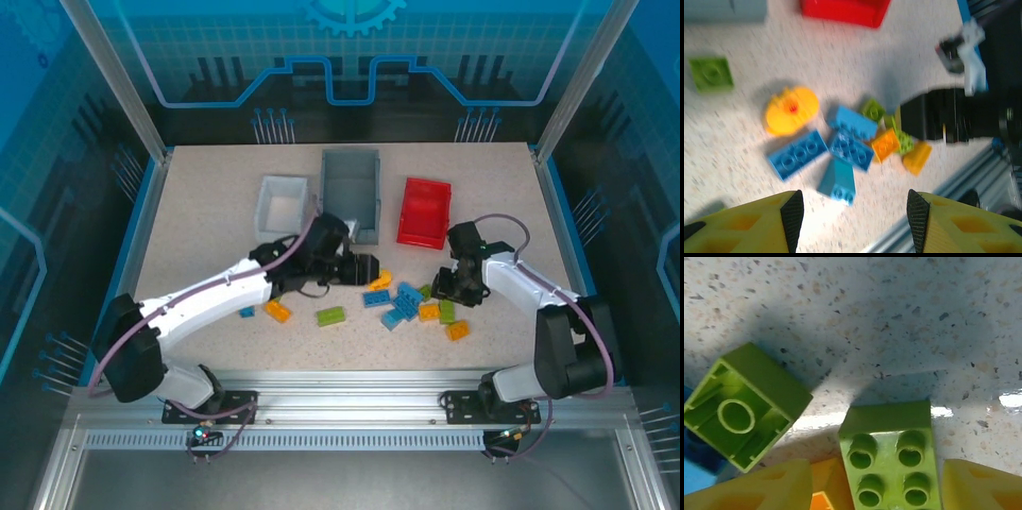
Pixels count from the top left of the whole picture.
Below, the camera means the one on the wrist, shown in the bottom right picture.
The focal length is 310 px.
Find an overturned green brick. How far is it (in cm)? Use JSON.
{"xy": [743, 406], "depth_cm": 11.0}
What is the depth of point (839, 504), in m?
0.114
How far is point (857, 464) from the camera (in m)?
0.104
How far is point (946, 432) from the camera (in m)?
0.119
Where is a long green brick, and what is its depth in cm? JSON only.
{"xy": [895, 490], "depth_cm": 10.8}
